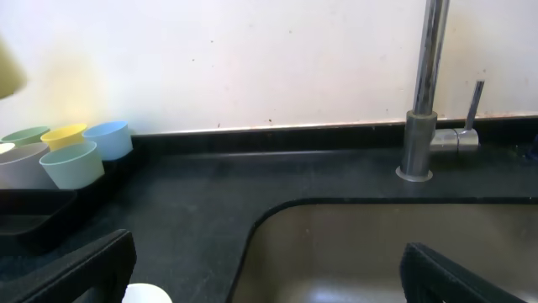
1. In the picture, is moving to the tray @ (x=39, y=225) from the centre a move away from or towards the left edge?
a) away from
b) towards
b
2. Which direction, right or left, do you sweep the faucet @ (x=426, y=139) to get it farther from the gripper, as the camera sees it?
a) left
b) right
b
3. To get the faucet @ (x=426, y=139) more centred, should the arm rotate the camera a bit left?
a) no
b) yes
a
